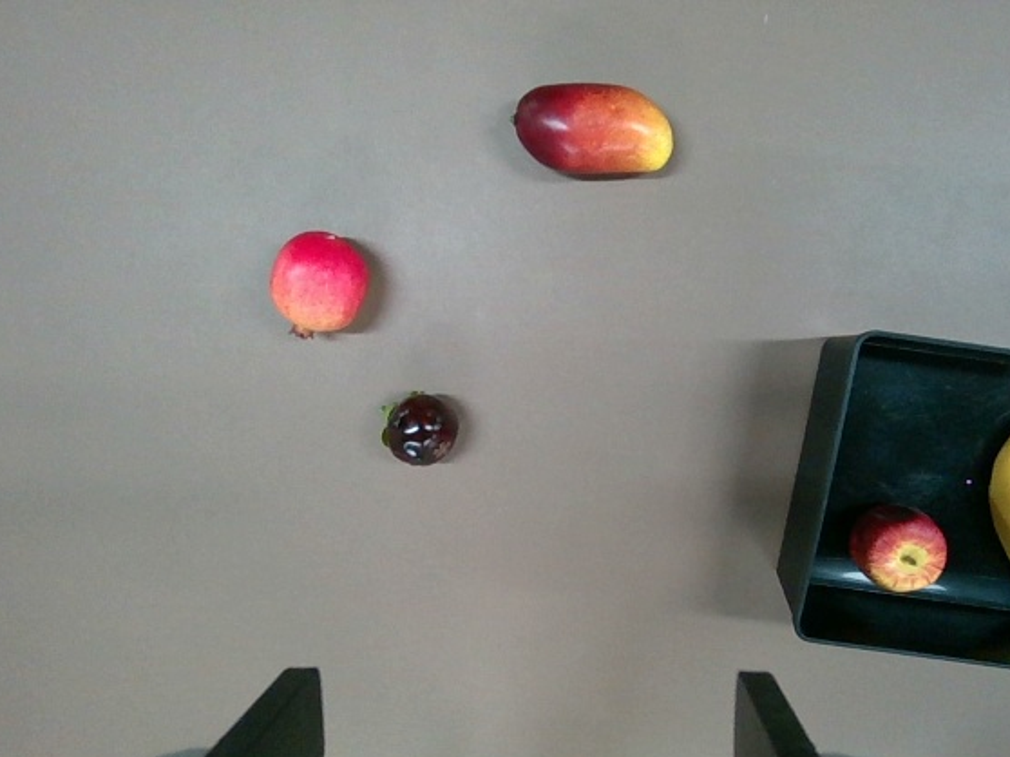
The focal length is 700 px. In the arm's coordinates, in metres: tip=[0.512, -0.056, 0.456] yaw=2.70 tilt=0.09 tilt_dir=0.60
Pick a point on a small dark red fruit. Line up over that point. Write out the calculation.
Small dark red fruit: pixel (419, 433)
Where the gripper would land: (585, 424)
Offset right in the picture ≈ -0.136 m
Offset up in the picture ≈ 0.001 m
Picture right, in the arm's axes = (cos(yaw), sin(yaw)) = (cos(2.70), sin(2.70)) = (-0.904, 0.427)
Picture up, in the arm's axes = (-sin(yaw), cos(yaw)) = (-0.427, -0.904)
Move = offset right × picture right + offset up × picture up = -0.136 × (-0.904, 0.427) + 0.001 × (-0.427, -0.904) = (0.123, -0.059) m
Target = tip + move = (0.512, -0.056) + (0.123, -0.059) = (0.635, -0.115) m
Length of the move = √(0.123² + (-0.059)²) = 0.136 m
Lined up to begin with (within 0.02 m)? 0.136 ≥ 0.02, so no
